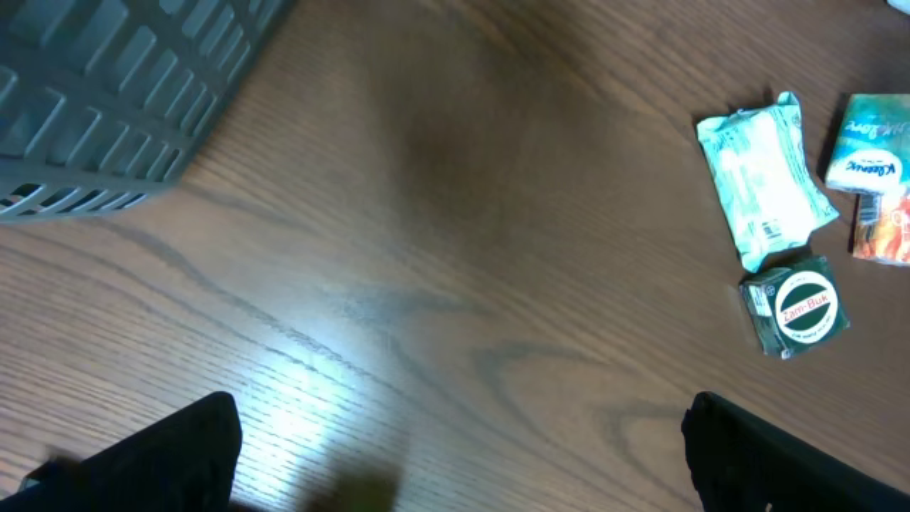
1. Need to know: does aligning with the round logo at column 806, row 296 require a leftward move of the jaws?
no
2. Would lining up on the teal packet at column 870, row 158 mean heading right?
yes
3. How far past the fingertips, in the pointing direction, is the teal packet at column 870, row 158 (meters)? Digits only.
0.278
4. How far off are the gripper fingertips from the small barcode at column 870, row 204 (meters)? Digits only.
0.441
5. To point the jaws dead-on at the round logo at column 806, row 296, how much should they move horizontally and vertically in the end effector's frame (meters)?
0.270 to the right, then 0.112 down
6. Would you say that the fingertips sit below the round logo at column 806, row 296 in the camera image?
yes
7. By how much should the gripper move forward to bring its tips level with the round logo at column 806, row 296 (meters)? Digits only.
0.236
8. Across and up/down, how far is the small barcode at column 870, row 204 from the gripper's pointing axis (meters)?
0.334 to the right, then 0.052 down
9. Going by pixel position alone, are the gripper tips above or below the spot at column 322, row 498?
above
